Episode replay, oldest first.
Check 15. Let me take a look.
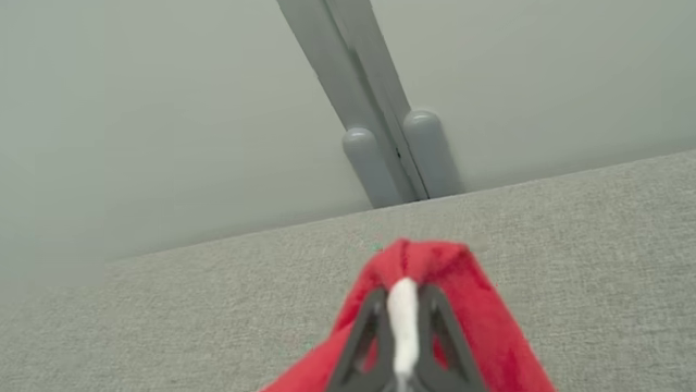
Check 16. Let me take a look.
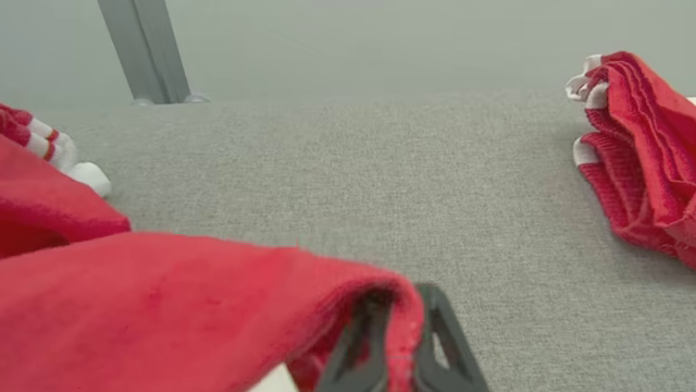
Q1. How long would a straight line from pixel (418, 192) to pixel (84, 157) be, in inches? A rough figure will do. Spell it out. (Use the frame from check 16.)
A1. eight inches

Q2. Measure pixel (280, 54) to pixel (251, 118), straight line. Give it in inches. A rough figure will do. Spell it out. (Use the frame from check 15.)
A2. three inches

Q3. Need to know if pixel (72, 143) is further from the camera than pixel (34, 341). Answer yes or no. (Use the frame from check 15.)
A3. yes

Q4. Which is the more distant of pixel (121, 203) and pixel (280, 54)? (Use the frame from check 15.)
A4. pixel (121, 203)

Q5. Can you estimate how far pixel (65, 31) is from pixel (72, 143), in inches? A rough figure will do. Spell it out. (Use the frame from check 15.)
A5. six inches

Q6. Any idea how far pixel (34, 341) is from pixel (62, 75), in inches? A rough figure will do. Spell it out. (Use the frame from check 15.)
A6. fourteen inches

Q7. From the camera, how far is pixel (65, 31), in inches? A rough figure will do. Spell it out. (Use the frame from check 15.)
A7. twenty-two inches

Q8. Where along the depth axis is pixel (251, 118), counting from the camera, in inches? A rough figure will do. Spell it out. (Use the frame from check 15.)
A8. twenty-four inches

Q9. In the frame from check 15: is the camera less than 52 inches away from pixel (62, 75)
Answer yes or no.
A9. yes

